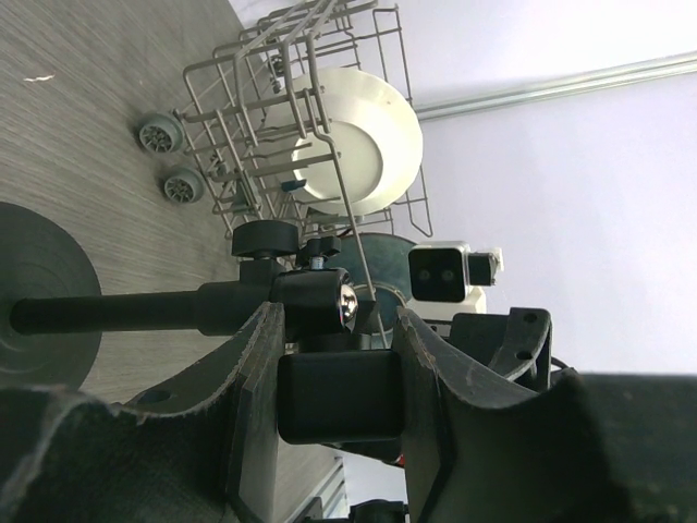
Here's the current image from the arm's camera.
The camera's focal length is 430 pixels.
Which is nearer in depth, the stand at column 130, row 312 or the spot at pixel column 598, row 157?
the stand at column 130, row 312
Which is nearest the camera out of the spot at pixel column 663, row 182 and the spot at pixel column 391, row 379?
the spot at pixel column 391, row 379
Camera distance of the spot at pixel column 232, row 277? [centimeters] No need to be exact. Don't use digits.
forty-nine centimetres
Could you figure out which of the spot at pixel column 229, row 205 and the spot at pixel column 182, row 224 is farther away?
the spot at pixel column 229, row 205
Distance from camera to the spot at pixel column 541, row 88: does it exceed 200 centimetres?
no
